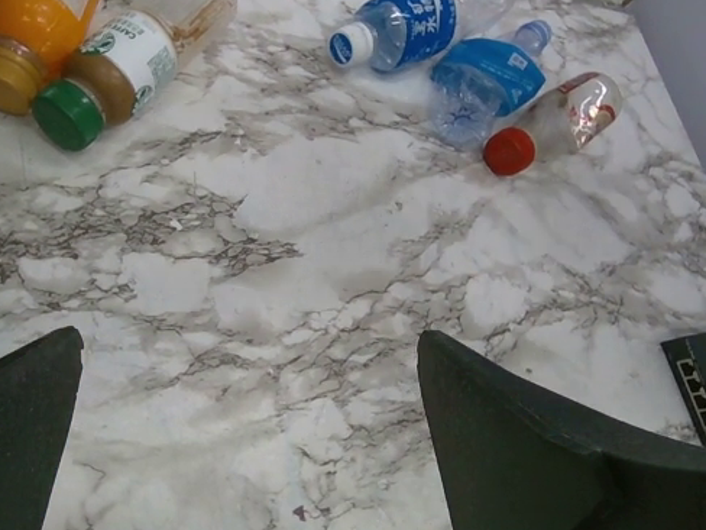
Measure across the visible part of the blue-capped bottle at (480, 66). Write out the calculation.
Real size: about 8.1 cm
Edge pixels: (460, 44), (518, 107)
Apparent size = sqrt((518 - 460)^2 + (107 - 44)^2) = 86 px
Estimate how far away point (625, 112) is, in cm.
64.1
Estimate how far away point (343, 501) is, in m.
0.352
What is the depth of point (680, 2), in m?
0.720
